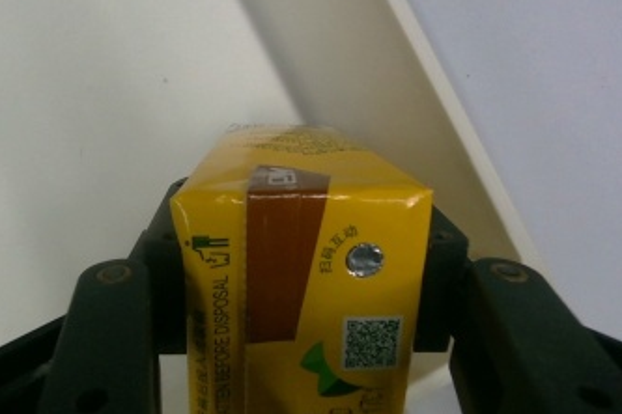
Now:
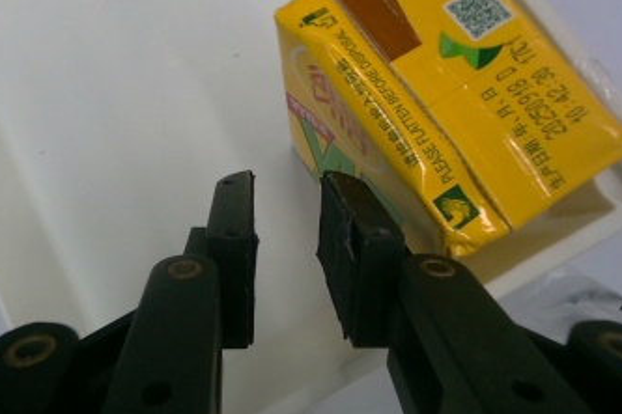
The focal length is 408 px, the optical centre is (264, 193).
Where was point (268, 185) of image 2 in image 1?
hidden
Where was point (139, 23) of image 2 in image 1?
[55, 28]
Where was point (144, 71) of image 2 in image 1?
[60, 87]
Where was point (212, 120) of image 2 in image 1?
[134, 150]
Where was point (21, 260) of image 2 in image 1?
out of view
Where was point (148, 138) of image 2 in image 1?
[62, 165]
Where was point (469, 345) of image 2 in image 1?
on the gripper
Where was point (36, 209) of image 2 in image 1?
out of view
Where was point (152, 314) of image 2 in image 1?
on the gripper
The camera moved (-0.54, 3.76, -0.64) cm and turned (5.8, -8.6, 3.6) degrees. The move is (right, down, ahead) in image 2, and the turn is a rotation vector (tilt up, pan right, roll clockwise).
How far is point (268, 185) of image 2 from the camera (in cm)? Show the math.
Same point in image 1: hidden, so can't triangulate
Depth by eye ~ 18.6 cm
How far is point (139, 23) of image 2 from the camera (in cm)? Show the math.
Same point in image 1: (55, 28)
Lens distortion: small
Without the rotation = (55, 28) rotated by (-5.8, 8.6, -3.6) degrees = (125, 93)
Disparity in y = 93 - 23 = 70 px
Pixels from centre = 93 - 193 = -100 px
Depth = (focal length * move down - pixels from centre * move ahead) / disparity = (408 * 3.76 - (-100) * (-0.64)) / 70 = (1534.08 - 64) / 70 = 1470.08 / 70 = 21.0 cm
